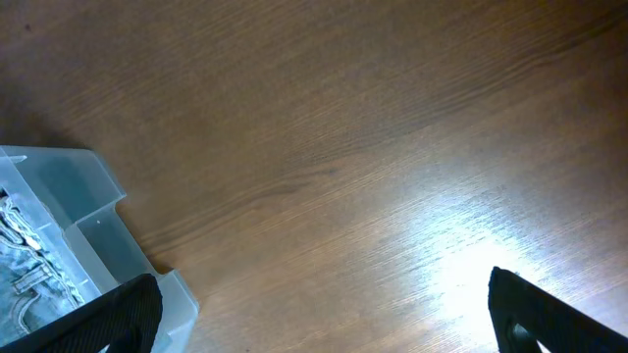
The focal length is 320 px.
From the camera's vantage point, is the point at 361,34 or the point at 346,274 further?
the point at 346,274

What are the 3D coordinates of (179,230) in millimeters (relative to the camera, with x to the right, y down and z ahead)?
(-156, 66, 375)

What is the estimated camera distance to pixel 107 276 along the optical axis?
259 millimetres

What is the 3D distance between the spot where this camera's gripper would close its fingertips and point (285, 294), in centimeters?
31.7

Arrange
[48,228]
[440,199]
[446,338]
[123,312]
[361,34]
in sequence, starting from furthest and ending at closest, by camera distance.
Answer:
[446,338] > [440,199] > [361,34] > [48,228] > [123,312]

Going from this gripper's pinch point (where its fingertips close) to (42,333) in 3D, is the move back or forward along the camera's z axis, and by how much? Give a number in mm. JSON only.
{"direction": "back", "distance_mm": 33}

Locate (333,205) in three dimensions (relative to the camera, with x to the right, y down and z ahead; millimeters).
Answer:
(26, 35, 374)

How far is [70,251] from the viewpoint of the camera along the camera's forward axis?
9.47 inches

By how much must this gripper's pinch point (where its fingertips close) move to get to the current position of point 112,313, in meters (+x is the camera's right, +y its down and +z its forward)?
(-0.046, -0.002, -0.021)

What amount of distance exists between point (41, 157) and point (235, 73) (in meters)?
0.197

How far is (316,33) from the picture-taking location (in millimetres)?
346

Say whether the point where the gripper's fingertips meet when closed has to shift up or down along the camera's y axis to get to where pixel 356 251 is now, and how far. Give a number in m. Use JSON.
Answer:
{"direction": "down", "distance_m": 0.057}

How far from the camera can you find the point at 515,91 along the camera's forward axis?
358 mm

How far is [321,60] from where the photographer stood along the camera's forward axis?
0.350 metres

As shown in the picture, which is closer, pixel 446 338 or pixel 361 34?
pixel 361 34

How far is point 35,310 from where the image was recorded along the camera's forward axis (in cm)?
28.6

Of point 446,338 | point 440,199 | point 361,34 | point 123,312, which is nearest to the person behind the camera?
point 123,312

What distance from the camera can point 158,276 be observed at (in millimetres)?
372

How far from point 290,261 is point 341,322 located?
103 mm

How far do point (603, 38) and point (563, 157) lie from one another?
13.6 cm

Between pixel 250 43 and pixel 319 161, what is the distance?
14.9cm

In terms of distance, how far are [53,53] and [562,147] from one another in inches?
23.01

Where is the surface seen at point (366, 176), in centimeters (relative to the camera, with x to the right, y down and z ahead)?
(6.4, 0.1, 37.0)

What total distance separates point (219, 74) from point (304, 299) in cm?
28.4

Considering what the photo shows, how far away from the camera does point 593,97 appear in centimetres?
36.1

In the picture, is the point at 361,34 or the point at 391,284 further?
the point at 391,284

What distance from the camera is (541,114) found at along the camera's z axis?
0.363 meters
